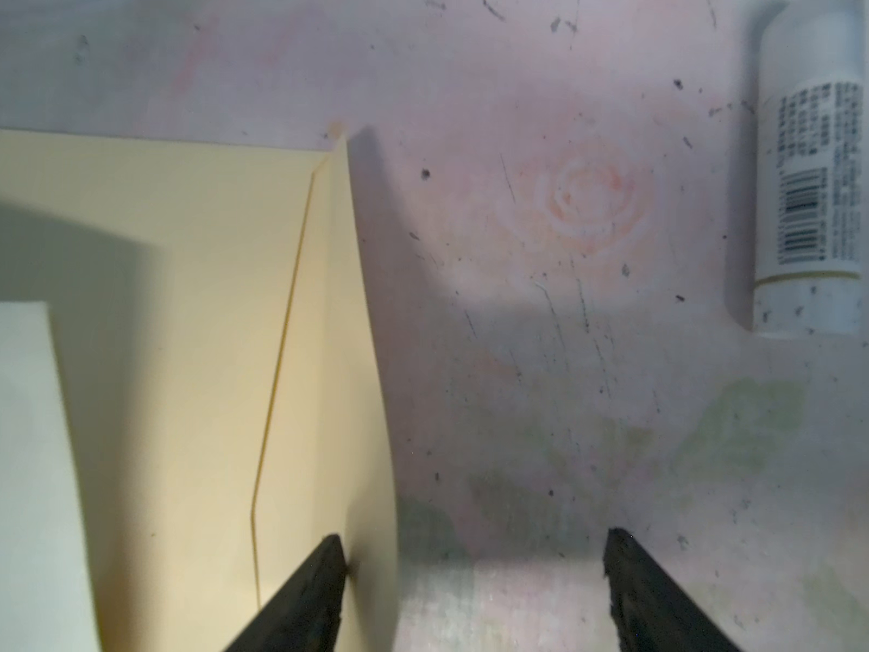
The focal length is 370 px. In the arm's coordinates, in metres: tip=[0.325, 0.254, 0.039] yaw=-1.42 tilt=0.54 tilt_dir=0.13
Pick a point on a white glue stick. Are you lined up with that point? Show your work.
White glue stick: at (812, 48)
Going straight down, the gripper lands at: (466, 512)
Gap right in the picture ≈ 0.104 m
Gap up in the picture ≈ 0.135 m
Picture right, in the arm's axes = (cos(yaw), sin(yaw)) = (cos(-1.42), sin(-1.42)) = (0.150, -0.989)
Picture up, in the arm's axes = (-sin(yaw), cos(yaw)) = (0.989, 0.150)
Move = gap right · picture right + gap up · picture up = 0.104 · (0.150, -0.989) + 0.135 · (0.989, 0.150) = (0.149, -0.083) m
Target = tip + move = (0.325, 0.254) + (0.149, -0.083) = (0.474, 0.171) m
Length of the move = √(0.149² + (-0.083)²) = 0.171 m
Lined up (within 0.02 m)? 0.171 ≥ 0.02, so no
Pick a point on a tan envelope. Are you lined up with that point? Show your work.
Tan envelope: at (186, 250)
Going straight down, the gripper lands at: (466, 512)
Gap right in the picture ≈ -0.090 m
Gap up in the picture ≈ 0.079 m
Picture right, in the arm's axes = (cos(yaw), sin(yaw)) = (cos(-1.42), sin(-1.42)) = (0.150, -0.989)
Picture up, in the arm's axes = (-sin(yaw), cos(yaw)) = (0.989, 0.150)
Move = gap right · picture right + gap up · picture up = -0.090 · (0.150, -0.989) + 0.079 · (0.989, 0.150) = (0.065, 0.101) m
Target = tip + move = (0.325, 0.254) + (0.065, 0.101) = (0.390, 0.355) m
Length of the move = √(0.065² + 0.101²) = 0.120 m
Lined up (within 0.02 m)? 0.120 ≥ 0.02, so no
